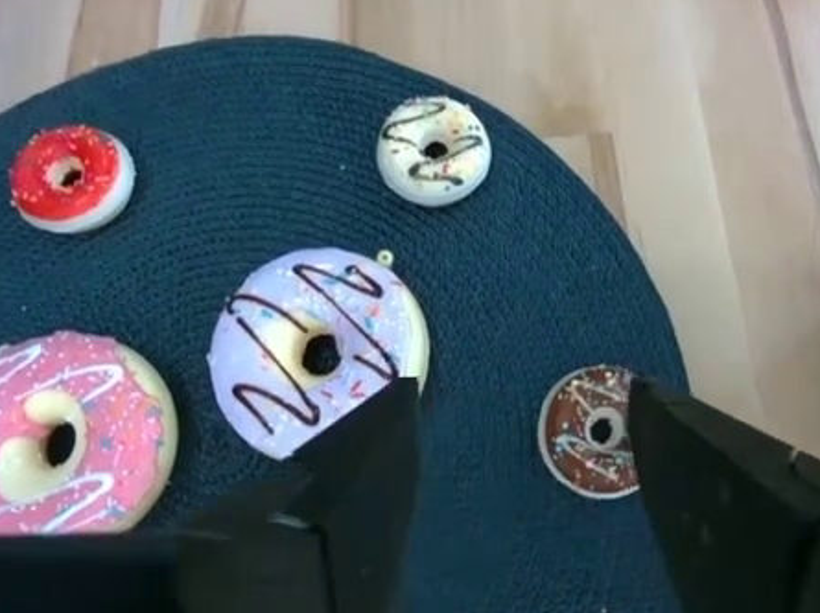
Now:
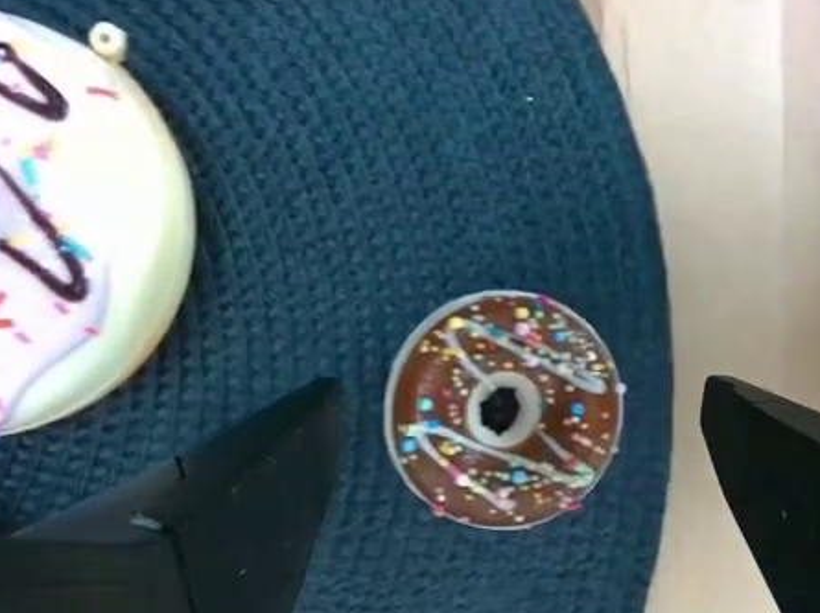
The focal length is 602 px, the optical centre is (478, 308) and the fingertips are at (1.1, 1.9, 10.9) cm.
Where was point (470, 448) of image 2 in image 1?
[590, 448]
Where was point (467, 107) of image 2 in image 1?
[560, 274]
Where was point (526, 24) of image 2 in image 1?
[586, 229]
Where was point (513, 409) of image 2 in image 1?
[608, 430]
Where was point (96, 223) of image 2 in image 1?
[400, 344]
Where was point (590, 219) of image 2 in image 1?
[635, 327]
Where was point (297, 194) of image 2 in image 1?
[475, 327]
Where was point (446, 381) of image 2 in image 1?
[574, 413]
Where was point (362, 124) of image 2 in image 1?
[505, 288]
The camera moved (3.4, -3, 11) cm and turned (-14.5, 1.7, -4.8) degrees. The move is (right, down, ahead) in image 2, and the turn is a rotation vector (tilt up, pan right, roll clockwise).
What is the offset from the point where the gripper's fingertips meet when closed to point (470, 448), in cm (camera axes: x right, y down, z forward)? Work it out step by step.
In image 1: (590, 448)
Lens distortion: small
With the camera's turn undone = (590, 448) rotated by (14.5, -1.7, 4.8) degrees = (563, 301)
Shift in y = 301 - 448 = -147 px
Pixels from centre = 301 - 308 = -7 px
Depth = (focal length * move down - pixels from centre * move ahead) / shift = (602 * (-3) - (-7) * 11) / (-147) = (-1806 - (-77)) / (-147) = -1729 / (-147) = 11.8 cm
Right of the camera = (x - centre x) * depth / focal length = (470 - 478) * 11.8 / 602 = -0.2 cm
Down from the camera = (y - centre y) * depth / focal length = (448 - 308) * 11.8 / 602 = 2.7 cm
Offset = (right, down, depth) - fingertips = (-0.2, 2.7, 11.8) - (1.1, 1.9, 10.9) = (-1.3, 0.8, 0.9) cm
Between the fingers? maybe
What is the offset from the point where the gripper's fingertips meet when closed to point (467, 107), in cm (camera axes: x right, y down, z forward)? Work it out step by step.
In image 1: (560, 274)
Lens distortion: small
With the camera's turn undone = (560, 274) rotated by (14.5, -1.7, 4.8) degrees = (554, 123)
Shift in x = 554 - 467 = 87 px
Pixels from centre = 554 - 478 = 76 px
Depth = (focal length * move right - pixels from centre * move ahead) / shift = (602 * 3.4 - 76 * 11) / 87 = (2046.8 - 836) / 87 = 1210.8 / 87 = 13.9 cm
Right of the camera = (x - centre x) * depth / focal length = (467 - 478) * 13.9 / 602 = -0.3 cm
Down from the camera = (y - centre y) * depth / focal length = (107 - 308) * 13.9 / 602 = -4.6 cm
Offset = (right, down, depth) - fingertips = (-0.3, -4.6, 13.9) - (1.1, 1.9, 10.9) = (-1.4, -6.5, 3.0) cm
Between the fingers? no
